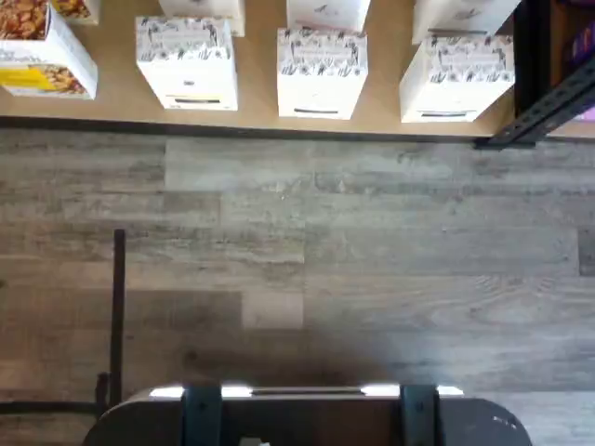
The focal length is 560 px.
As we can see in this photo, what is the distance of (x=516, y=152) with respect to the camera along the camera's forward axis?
101.2 centimetres

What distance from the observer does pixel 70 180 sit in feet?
3.191

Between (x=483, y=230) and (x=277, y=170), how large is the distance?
38.0 centimetres

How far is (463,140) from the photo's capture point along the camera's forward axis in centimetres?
99.2

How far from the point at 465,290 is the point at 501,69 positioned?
385 millimetres

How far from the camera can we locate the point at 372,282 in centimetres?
97.1

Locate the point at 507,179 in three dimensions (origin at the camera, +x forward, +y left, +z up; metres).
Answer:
(1.005, -0.360, 0.095)

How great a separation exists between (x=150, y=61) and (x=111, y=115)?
209 millimetres

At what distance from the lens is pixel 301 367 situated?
94.7 centimetres

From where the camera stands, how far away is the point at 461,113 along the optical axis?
893 mm

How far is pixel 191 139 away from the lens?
991 mm

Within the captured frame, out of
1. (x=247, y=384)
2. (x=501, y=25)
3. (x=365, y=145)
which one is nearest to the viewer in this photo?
(x=501, y=25)

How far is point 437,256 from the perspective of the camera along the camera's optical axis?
98.2cm

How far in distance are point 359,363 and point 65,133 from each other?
25.42 inches

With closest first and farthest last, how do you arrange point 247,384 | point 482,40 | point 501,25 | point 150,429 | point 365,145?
point 150,429 → point 482,40 → point 501,25 → point 247,384 → point 365,145

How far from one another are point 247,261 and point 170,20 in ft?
1.328

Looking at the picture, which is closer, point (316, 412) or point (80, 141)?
point (316, 412)

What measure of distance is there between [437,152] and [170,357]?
1.917 feet

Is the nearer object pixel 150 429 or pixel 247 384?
pixel 150 429

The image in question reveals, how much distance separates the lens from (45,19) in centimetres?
72.2

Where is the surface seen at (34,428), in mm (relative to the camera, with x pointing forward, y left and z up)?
(918, 441, -319)

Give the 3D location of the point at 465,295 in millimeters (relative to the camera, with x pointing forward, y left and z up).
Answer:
(976, -278, -109)
